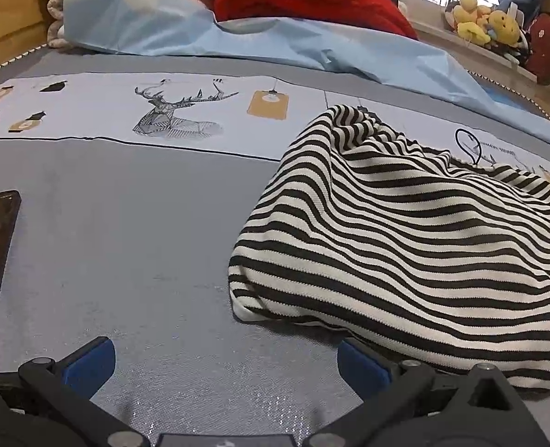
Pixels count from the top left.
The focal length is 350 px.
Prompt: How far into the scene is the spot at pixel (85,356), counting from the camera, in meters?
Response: About 0.098 m.

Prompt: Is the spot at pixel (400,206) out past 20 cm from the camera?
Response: Yes.

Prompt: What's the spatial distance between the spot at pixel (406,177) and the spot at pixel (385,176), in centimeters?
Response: About 2.2 cm.

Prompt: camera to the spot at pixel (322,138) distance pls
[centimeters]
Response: About 32.1 cm.

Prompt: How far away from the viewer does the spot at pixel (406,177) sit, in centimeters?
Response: About 31.7 cm.

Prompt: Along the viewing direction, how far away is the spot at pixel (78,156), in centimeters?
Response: About 37.9 cm.

